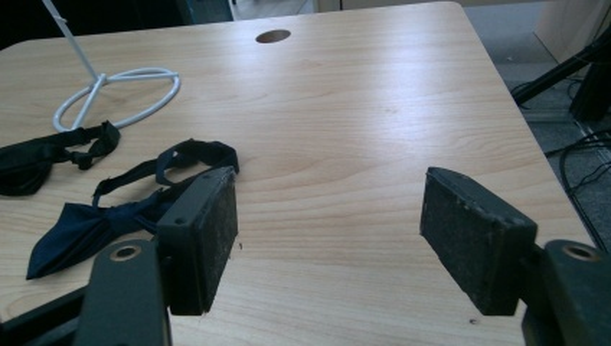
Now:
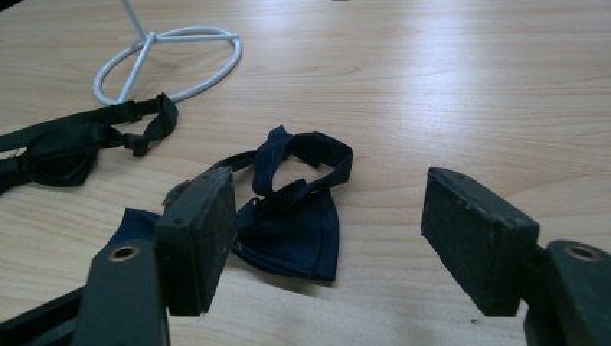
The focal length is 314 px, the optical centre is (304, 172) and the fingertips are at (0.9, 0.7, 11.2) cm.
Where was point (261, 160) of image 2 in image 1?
[159, 165]
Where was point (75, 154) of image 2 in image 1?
[30, 169]
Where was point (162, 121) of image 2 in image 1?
[104, 142]
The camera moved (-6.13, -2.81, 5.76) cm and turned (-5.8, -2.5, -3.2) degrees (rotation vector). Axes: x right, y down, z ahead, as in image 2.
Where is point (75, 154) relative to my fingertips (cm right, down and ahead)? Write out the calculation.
Same point in image 1: (30, 169)
Lens distortion: small
Corrected for the turn = (30, 169) rotated by (5.8, 2.5, 3.2) degrees = (53, 123)
Shift in y = 123 - 154 = -31 px
Pixels from centre = 123 - 172 = -49 px
Depth = (focal length · move down - pixels from centre · move ahead) / shift = (314 · (-2.81) - (-49) · 5.76) / (-31) = (-882.34 - (-282.24)) / (-31) = -600.1 / (-31) = 19.4 cm
Right of the camera ≈ -14.3 cm
Down from the camera ≈ -1.1 cm
Offset = (right, down, depth) - fingertips = (-14.3, -1.1, 19.4) - (0.9, 0.7, 11.2) = (-15.2, -1.8, 8.2) cm
Between the fingers? no
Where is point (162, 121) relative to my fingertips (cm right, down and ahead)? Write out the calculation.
Same point in image 1: (104, 142)
Lens distortion: small
Corrected for the turn = (104, 142) rotated by (5.8, 2.5, 3.2) degrees = (122, 100)
Shift in x = 122 - 162 = -40 px
Pixels from centre = 122 - 304 = -182 px
Depth = (focal length · move right - pixels from centre · move ahead) / shift = (314 · (-6.13) - (-182) · 5.76) / (-40) = (-1924.82 - (-1048.32)) / (-40) = -876.5 / (-40) = 21.9 cm
Right of the camera ≈ -10.0 cm
Down from the camera ≈ -3.6 cm
Offset = (right, down, depth) - fingertips = (-10.0, -3.6, 21.9) - (0.9, 0.7, 11.2) = (-10.9, -4.3, 10.7) cm
Between the fingers? no
